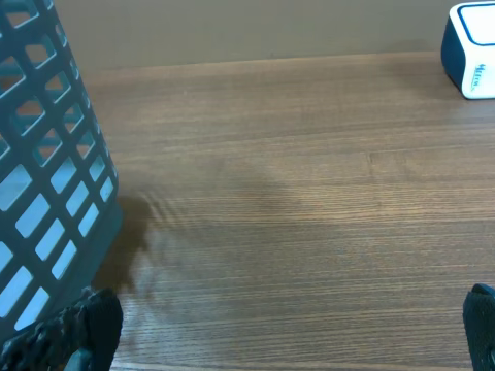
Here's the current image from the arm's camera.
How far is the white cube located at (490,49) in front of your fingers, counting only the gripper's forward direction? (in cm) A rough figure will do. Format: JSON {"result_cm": 38}
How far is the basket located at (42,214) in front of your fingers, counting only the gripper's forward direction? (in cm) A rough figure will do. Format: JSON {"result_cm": 11}
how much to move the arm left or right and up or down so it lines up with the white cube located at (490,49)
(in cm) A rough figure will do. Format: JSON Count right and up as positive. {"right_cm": 24, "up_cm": 4}
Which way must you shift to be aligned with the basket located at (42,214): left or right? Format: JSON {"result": "left"}
